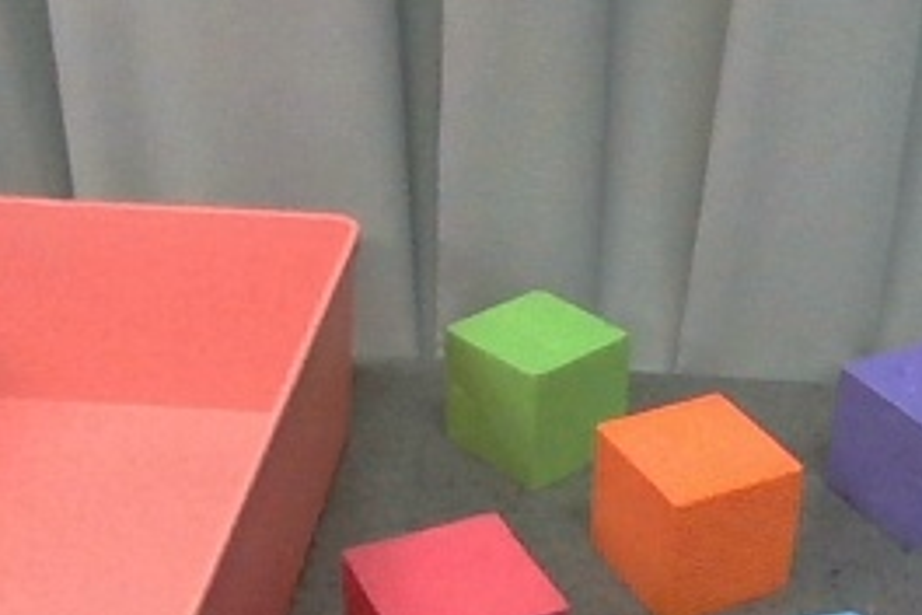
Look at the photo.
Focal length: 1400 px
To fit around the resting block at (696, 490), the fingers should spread 9 cm.
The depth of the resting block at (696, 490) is 53 cm.
